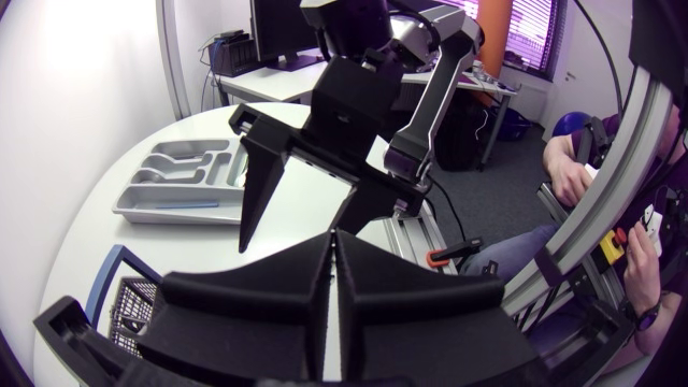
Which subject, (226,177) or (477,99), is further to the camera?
(477,99)

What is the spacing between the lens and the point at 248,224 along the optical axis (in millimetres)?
166

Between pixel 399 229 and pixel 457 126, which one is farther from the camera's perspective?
pixel 457 126

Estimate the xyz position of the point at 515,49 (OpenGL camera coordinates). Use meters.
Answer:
(2.257, 1.561, -2.096)

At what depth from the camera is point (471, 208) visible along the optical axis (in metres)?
1.491

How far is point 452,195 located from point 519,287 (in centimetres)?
148.8

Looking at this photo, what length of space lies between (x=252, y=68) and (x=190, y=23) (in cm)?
60.8

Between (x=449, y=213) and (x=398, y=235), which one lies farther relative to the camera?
(x=449, y=213)

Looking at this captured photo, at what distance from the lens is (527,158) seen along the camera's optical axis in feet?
6.610

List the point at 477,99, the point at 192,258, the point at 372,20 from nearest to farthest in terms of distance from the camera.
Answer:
the point at 372,20
the point at 192,258
the point at 477,99

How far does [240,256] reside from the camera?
0.404 meters

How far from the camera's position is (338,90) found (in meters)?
0.121

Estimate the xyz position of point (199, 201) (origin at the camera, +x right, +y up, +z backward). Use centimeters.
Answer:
(-30.4, -5.9, -49.1)

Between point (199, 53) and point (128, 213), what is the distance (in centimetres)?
126.4

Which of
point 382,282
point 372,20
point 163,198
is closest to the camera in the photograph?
point 382,282

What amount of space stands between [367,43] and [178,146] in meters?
0.659

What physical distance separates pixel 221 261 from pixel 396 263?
0.418 meters

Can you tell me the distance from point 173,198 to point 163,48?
1.995 ft

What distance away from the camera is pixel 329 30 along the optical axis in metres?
0.141

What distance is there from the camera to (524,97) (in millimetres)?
2383

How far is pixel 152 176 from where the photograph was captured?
19.97 inches

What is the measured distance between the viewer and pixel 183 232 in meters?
0.430

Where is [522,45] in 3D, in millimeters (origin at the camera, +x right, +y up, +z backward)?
(2374, 1630, -2033)
